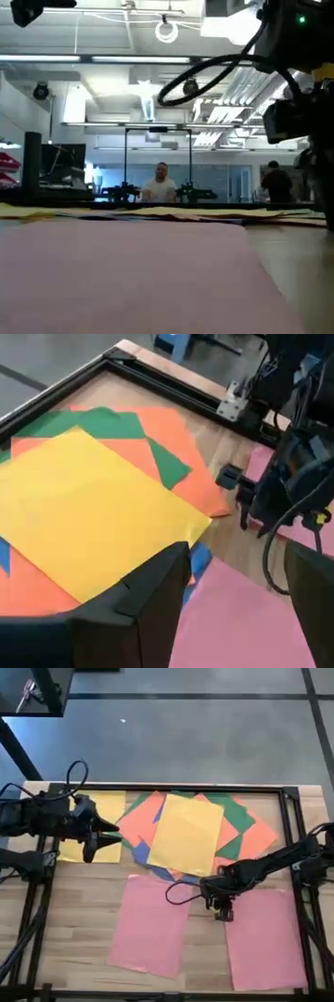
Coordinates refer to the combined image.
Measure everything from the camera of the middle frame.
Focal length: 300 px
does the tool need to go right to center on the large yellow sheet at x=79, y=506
no

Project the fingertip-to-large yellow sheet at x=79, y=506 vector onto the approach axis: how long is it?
Looks like 34.1 cm.

